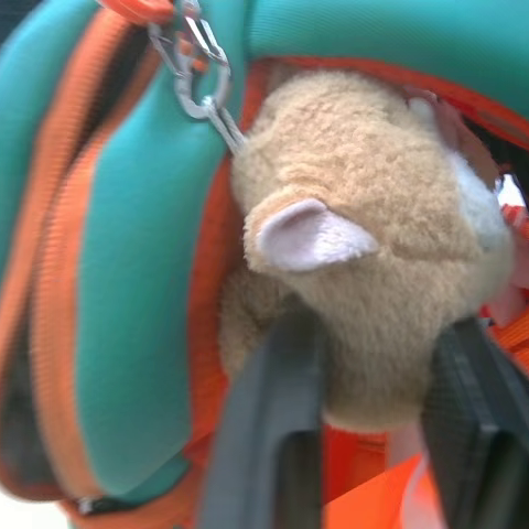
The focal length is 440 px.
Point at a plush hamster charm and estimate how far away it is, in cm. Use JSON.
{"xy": [374, 219], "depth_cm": 7.2}
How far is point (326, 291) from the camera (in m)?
0.074
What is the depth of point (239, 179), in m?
0.083
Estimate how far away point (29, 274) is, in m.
0.082
